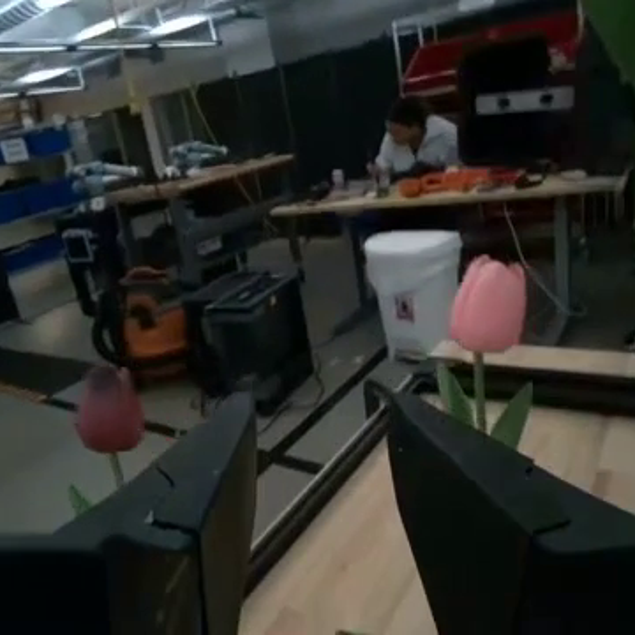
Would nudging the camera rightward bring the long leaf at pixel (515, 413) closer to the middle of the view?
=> yes
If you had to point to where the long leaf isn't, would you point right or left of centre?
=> left
